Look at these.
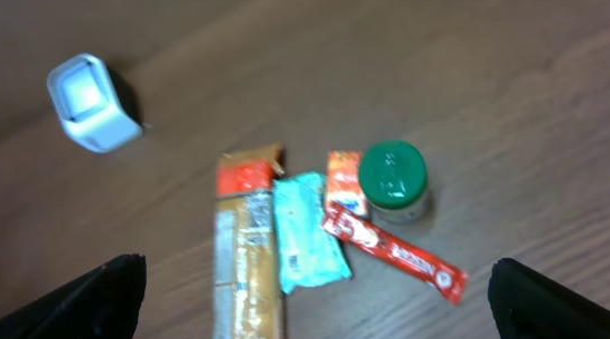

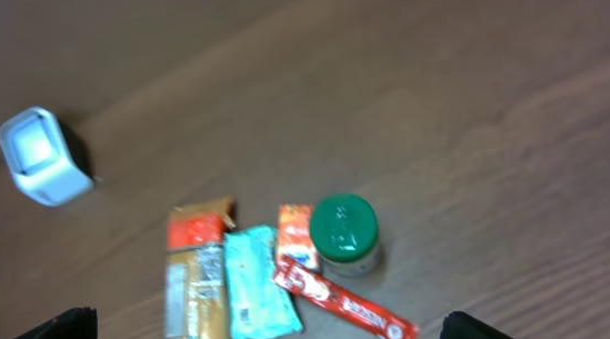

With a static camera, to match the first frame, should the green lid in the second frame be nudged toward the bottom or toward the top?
toward the top

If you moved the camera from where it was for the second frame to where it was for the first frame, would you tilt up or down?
down

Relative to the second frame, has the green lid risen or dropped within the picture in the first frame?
risen

